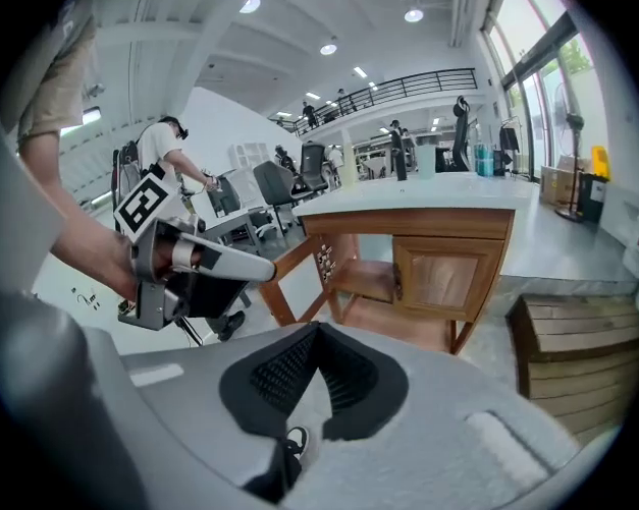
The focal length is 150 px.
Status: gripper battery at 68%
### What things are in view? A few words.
Cabinet, office chairs, people, railing, windows, wooden steps

### Depth to the cabinet door at (449, 275), please. (Unit: metres) Leave out the unit.
0.33

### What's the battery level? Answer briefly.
68%

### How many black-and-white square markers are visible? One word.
One

### how far away is the spot at (398, 277) from the camera in this shot
(Unit: metres) Leave out the unit.
0.42

### Report the depth value at point (437, 312). (Unit: metres) Leave out the unit.
0.40

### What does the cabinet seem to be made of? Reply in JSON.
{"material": "wood"}

